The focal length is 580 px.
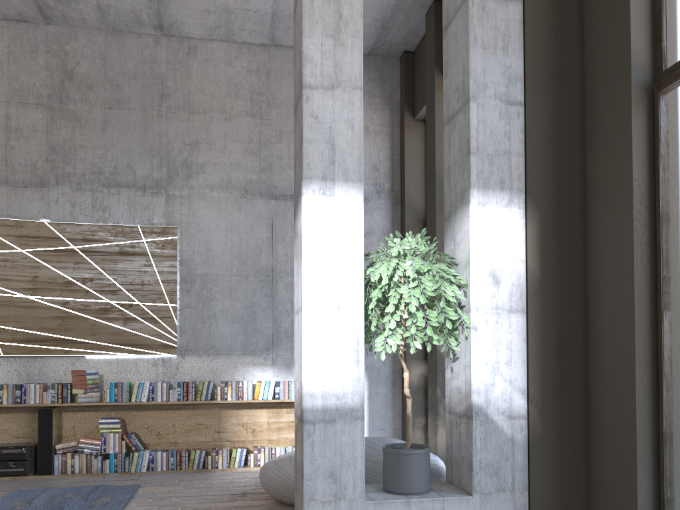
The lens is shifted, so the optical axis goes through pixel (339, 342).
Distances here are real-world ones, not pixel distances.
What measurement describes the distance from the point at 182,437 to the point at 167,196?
2845mm

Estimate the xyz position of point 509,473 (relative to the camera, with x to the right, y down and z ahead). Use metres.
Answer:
(1.15, 0.89, 3.96)

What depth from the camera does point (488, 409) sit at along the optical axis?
3.94 m

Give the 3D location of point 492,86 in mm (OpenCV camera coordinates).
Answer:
(1047, -1759, 3999)

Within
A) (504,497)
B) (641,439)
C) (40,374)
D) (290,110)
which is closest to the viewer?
(641,439)

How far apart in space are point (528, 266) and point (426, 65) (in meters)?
3.57

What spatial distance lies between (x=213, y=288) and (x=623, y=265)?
4.66 meters

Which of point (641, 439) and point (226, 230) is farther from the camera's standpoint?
point (226, 230)

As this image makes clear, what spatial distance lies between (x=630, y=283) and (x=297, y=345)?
85.8 inches

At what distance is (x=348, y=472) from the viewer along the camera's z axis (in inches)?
148

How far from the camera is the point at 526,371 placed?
3999 mm

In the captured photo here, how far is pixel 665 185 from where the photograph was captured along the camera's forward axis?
11.7 feet

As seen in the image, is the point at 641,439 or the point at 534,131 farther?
the point at 534,131

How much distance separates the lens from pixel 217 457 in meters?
6.67

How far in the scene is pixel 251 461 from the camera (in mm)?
6745

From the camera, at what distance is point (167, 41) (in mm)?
6931

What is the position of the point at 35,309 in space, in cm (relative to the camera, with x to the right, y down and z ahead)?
(-340, -38, 650)

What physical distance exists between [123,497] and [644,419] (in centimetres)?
431

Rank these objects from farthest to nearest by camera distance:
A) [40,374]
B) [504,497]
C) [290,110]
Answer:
[290,110] → [40,374] → [504,497]

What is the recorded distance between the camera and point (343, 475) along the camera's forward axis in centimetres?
375

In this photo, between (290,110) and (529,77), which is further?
(290,110)

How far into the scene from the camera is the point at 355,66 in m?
3.83

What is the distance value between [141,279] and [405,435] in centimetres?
368
